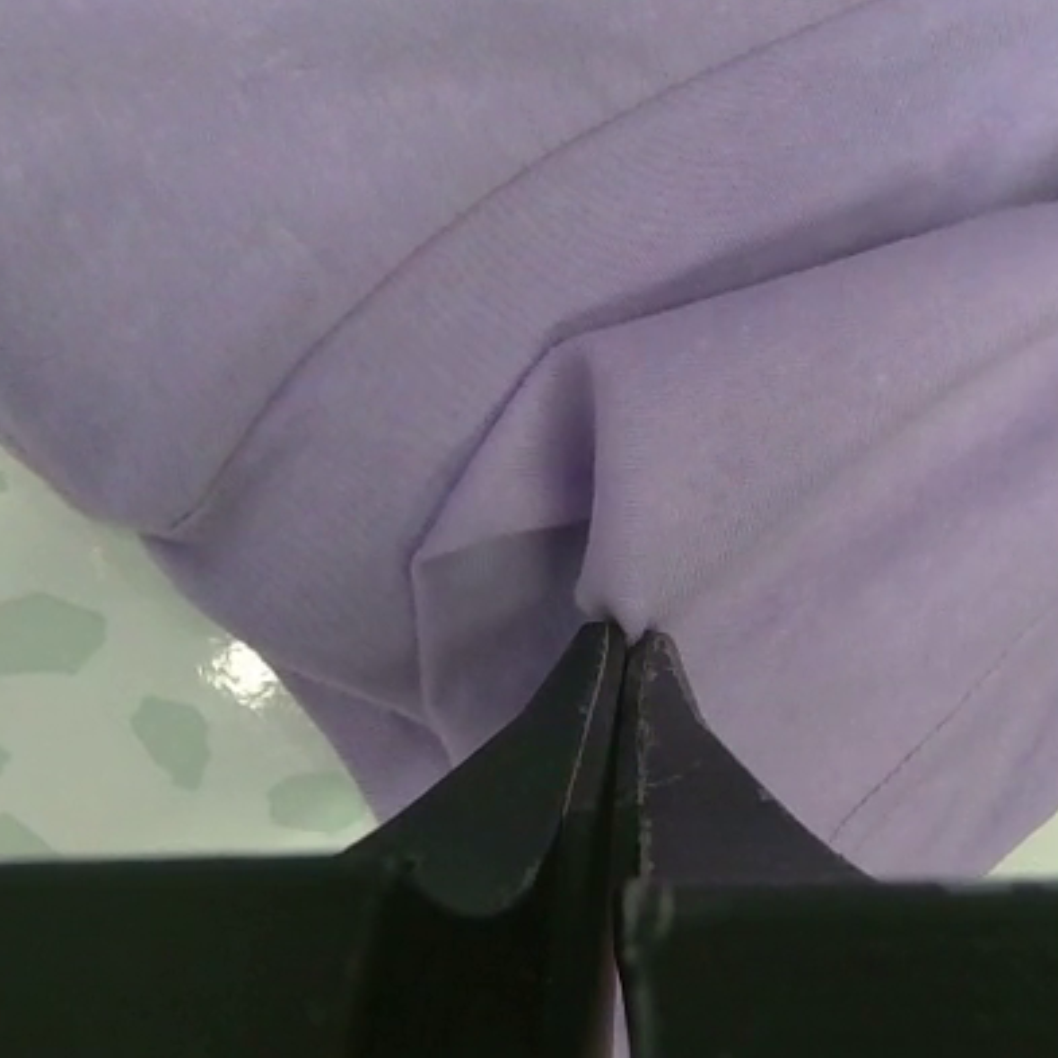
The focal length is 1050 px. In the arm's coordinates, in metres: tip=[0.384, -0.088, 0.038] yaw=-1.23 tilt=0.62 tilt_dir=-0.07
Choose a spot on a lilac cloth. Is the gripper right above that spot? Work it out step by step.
Lilac cloth: at (903, 262)
Spot straight below the gripper: (601, 602)
Offset right in the image: about 0.044 m
Offset up in the image: about 0.051 m
Image right, in the arm's axes = (cos(yaw), sin(yaw)) = (cos(-1.23), sin(-1.23)) = (0.334, -0.942)
Image up, in the arm's axes = (-sin(yaw), cos(yaw)) = (0.942, 0.334)
Move = offset right * image right + offset up * image up = 0.044 * (0.334, -0.942) + 0.051 * (0.942, 0.334) = (0.063, -0.024) m
New position = tip + move = (0.384, -0.088) + (0.063, -0.024) = (0.447, -0.112) m
Distance to move = sqrt(0.063^2 + (-0.024)^2) = 0.067 m
Lined up (within 0.02 m)? 0.067 >= 0.02, so no
